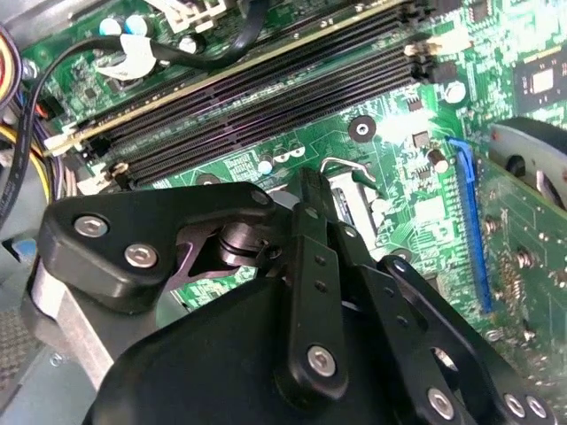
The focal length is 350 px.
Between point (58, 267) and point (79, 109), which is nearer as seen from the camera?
point (58, 267)

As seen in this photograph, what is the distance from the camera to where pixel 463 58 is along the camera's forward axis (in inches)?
5.32

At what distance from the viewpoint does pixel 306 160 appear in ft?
0.524

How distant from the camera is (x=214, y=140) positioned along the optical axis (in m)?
0.150

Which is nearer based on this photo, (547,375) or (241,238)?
(241,238)

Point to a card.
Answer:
(523, 222)

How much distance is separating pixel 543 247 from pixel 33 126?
196 millimetres

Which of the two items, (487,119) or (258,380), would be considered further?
(487,119)

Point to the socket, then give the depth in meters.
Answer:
(353,181), 0.159 meters

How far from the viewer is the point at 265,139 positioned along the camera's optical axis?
0.496 ft

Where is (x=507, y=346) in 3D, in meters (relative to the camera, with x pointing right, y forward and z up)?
(0.118, 0.182, -0.072)

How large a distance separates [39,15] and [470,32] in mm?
166

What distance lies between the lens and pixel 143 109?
0.111 meters

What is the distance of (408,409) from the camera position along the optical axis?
6.4 cm

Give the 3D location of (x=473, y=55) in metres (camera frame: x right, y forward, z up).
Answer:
(0.074, 0.135, 0.060)

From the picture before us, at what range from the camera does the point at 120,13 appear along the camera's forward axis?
0.427 ft

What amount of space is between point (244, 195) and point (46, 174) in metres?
0.108

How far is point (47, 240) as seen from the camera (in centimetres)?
7.0
